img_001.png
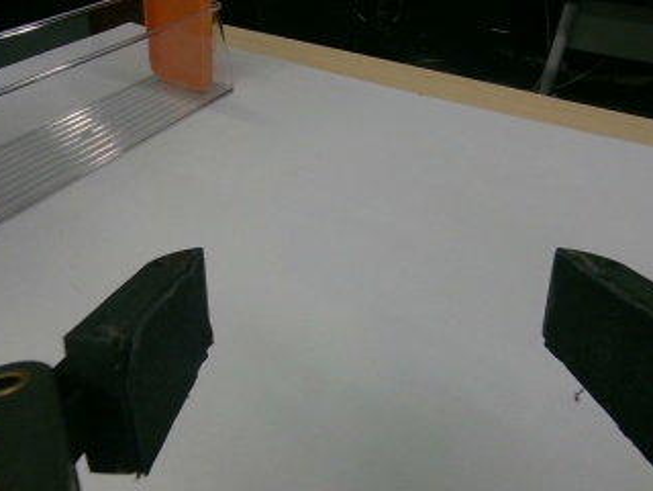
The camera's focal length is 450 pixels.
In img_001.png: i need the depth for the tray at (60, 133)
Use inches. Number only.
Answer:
13.8
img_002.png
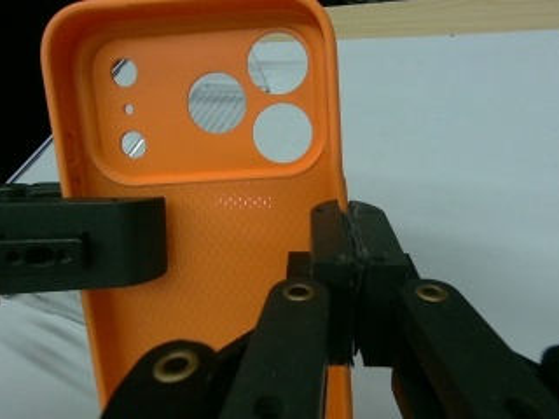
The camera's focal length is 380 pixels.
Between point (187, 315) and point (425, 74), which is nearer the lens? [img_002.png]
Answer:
point (187, 315)
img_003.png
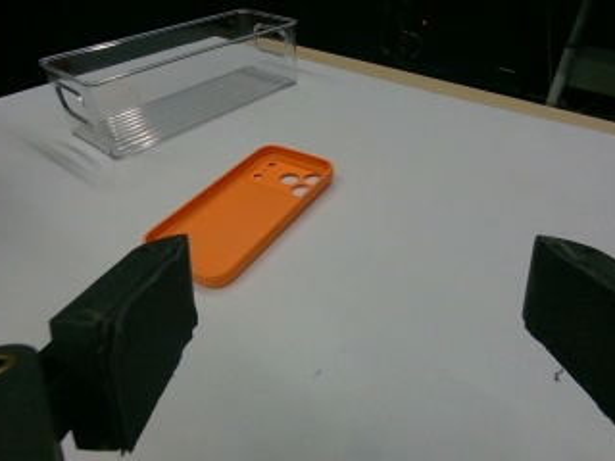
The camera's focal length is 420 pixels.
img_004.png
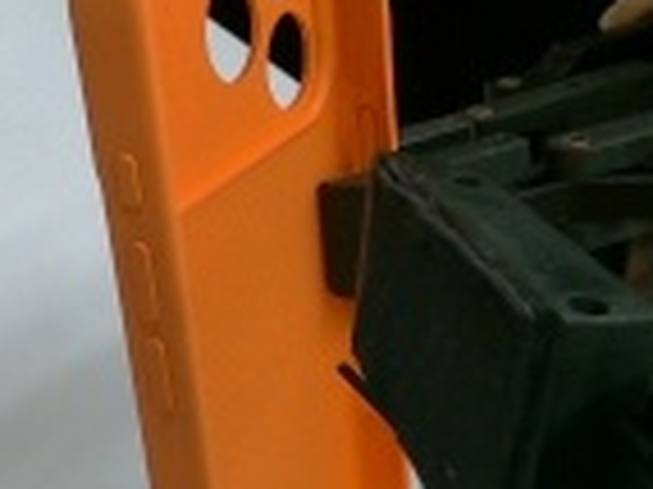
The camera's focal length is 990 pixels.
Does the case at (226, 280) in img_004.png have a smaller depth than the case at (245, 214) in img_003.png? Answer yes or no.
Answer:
yes
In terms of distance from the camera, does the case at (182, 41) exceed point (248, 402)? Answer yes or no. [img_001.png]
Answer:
yes
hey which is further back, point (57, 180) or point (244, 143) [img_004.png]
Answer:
point (57, 180)
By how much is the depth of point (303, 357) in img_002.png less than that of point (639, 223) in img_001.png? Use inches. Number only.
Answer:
8.1
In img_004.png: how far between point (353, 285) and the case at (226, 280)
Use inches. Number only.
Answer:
1.5
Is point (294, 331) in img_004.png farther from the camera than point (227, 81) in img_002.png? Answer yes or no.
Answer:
no
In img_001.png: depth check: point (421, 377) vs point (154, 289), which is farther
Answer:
point (421, 377)
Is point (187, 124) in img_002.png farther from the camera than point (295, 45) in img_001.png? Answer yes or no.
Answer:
no
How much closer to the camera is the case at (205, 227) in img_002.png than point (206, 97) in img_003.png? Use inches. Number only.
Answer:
14.7
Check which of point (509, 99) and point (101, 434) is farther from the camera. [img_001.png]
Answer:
point (509, 99)
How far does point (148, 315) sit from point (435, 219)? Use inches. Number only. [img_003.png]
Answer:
10.6
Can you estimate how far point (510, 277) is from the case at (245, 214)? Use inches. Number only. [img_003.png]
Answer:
7.5
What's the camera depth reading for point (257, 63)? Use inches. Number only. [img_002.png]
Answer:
15.6
